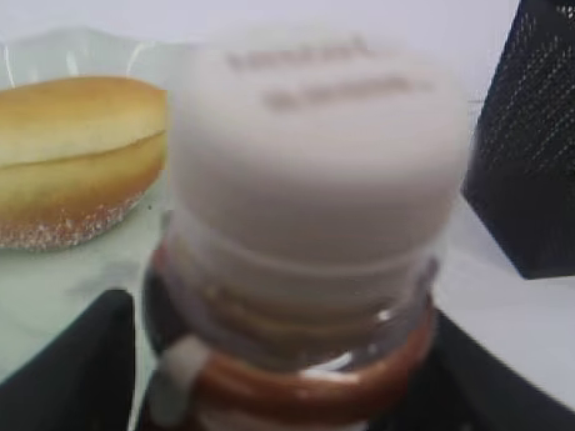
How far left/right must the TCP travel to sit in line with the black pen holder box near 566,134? Right 124 mm.
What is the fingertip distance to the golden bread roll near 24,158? 147 mm.
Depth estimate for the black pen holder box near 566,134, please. 249 mm.
